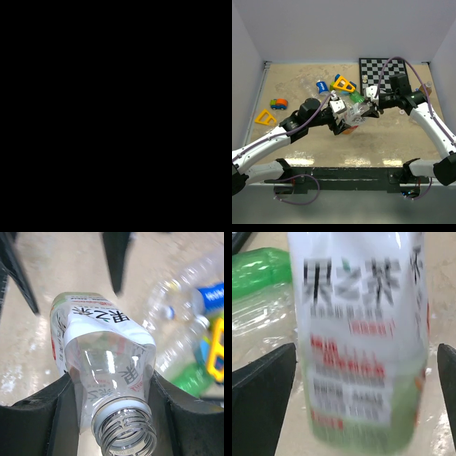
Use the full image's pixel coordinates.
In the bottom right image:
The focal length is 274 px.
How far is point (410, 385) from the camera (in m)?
0.15
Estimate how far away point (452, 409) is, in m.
0.12
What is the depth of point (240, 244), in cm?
41.4
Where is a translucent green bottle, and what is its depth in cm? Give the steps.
Position in the image: (236, 275)
Endpoints: (235, 254), (246, 295)
Apparent size = √((246 − 235)² + (295 − 254)²) = 42 px
Physical size ≈ 5.4 cm
Depth = focal length × physical size ÷ apparent size = 274 × 5.4 ÷ 42 = 35.2 cm
